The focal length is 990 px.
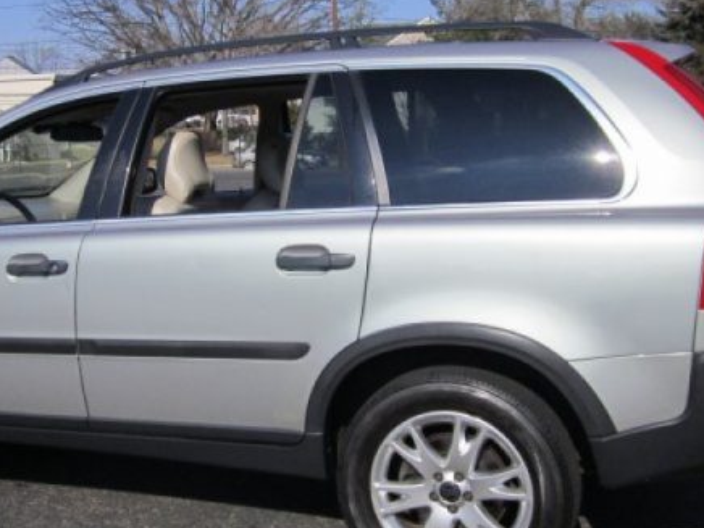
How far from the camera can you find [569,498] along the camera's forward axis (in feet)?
10.2

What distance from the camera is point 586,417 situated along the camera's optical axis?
3.08 metres

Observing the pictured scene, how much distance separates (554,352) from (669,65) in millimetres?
1060

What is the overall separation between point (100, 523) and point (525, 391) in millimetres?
1743

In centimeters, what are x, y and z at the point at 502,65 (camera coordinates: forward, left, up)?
(332, -49, 65)

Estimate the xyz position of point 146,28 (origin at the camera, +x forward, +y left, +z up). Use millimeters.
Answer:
(37488, 7917, 9092)

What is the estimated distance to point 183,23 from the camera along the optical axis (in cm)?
3742

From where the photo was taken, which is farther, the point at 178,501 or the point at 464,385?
the point at 178,501

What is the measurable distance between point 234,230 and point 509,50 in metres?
1.09

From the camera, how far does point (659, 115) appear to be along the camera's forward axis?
3169 mm

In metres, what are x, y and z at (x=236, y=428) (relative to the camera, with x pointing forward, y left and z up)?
(3.41, 0.40, -0.57)

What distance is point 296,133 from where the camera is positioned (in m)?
3.50

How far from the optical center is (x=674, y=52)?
3.53m

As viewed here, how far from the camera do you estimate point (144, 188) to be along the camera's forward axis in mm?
3996

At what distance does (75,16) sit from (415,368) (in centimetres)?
3742

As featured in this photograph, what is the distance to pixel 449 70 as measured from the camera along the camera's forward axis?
338 centimetres

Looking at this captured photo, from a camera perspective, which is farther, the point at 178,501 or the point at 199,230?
the point at 178,501

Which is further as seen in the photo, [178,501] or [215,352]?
[178,501]

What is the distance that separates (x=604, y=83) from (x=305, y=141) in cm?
100

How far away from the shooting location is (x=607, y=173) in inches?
124

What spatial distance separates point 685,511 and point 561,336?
133cm
